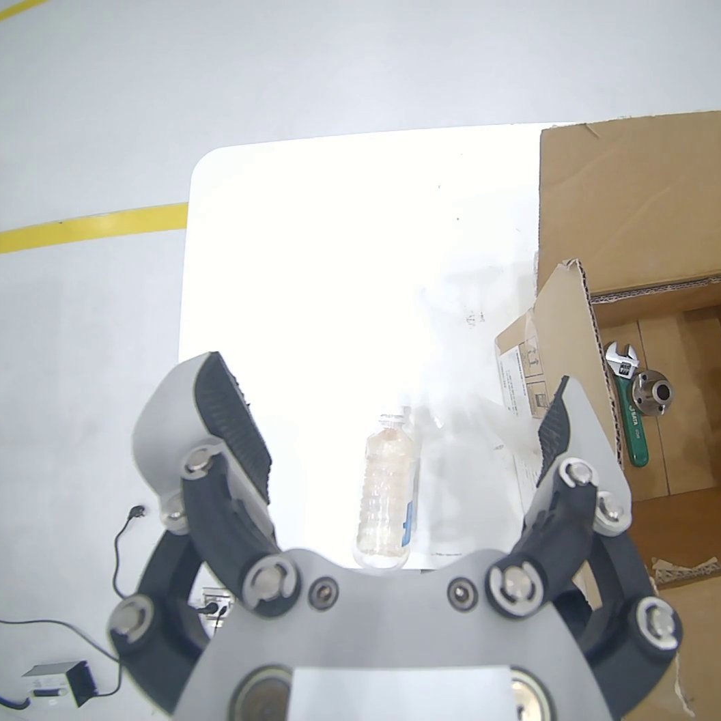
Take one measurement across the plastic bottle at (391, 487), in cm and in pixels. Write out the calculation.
True size: about 6.7 cm
Edge pixels: (363, 484), (416, 490)
Size in the image = sqrt((416 - 363)^2 + (490 - 484)^2) = 53 px
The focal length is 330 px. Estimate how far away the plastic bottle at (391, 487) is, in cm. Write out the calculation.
Distance = focal length * true size / size in the image = 330 * 6.7 / 53 = 41.7 cm
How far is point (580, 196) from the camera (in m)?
0.231
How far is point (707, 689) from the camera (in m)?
0.199
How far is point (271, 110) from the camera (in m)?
1.187
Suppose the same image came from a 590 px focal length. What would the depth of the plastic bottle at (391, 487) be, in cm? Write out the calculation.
Distance = focal length * true size / size in the image = 590 * 6.7 / 53 = 74.6 cm
